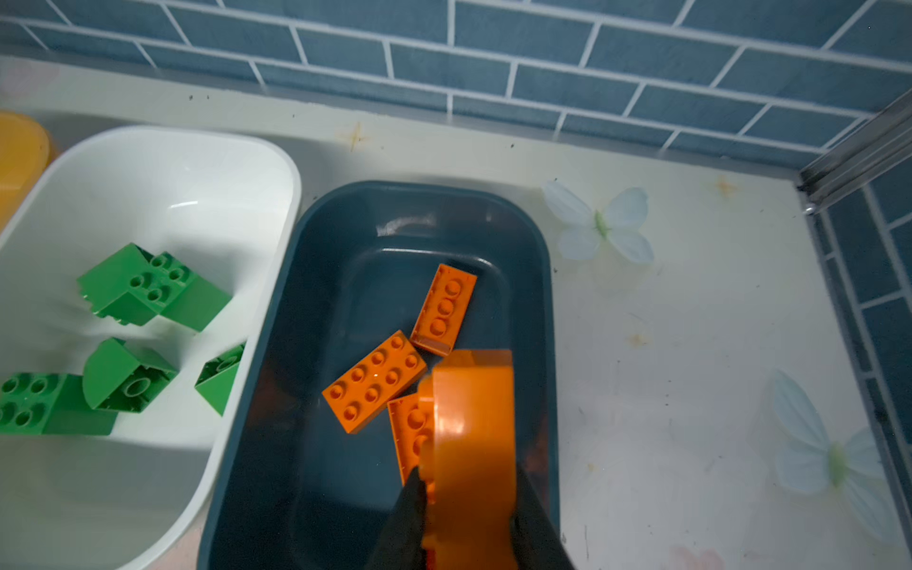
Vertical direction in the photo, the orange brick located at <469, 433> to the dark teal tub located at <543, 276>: up.
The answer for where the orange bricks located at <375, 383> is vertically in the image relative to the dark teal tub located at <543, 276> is down.
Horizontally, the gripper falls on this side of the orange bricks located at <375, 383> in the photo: right
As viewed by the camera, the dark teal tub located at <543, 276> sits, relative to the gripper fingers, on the right.
